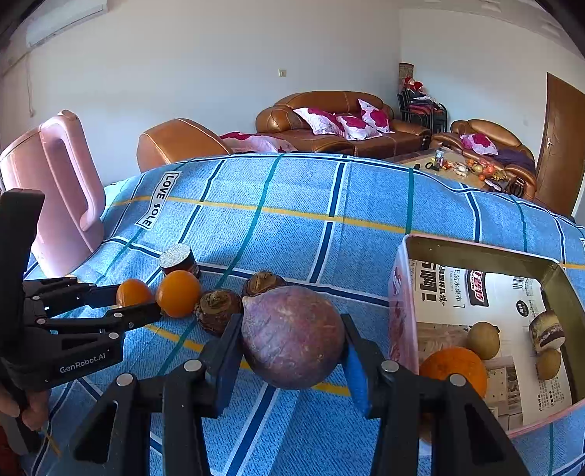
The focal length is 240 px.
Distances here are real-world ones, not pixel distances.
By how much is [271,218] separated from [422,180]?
17.0 cm

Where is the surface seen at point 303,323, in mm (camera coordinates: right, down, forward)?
(4, 33, 88)

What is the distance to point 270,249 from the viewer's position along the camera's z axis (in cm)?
23.0

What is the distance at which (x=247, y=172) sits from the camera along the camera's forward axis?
280 millimetres

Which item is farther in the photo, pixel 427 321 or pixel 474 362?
pixel 427 321

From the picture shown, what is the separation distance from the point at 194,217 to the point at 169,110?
2078mm

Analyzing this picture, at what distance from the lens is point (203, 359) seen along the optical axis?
0.074 m

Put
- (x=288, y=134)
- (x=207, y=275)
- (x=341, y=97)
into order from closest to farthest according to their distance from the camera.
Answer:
1. (x=207, y=275)
2. (x=288, y=134)
3. (x=341, y=97)

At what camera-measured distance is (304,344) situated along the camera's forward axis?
8.4 cm

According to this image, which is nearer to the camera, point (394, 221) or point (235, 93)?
point (394, 221)

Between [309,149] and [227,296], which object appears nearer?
[227,296]

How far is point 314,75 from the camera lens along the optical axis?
236.9 cm

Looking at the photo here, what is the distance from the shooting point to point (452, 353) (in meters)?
0.097

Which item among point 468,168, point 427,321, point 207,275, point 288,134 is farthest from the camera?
point 288,134

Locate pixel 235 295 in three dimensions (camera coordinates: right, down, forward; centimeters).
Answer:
(-4.0, 4.0, 16.2)

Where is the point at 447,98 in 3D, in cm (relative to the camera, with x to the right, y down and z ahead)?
(248.8, -231.7, 274.8)

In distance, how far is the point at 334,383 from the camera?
12.6 centimetres

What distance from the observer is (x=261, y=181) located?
268 mm

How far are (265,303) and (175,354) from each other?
10.4 centimetres

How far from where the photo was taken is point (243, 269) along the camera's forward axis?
0.213m

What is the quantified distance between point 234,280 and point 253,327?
11.7 centimetres

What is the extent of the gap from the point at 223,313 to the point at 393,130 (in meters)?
3.168

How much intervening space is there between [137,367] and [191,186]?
0.746ft
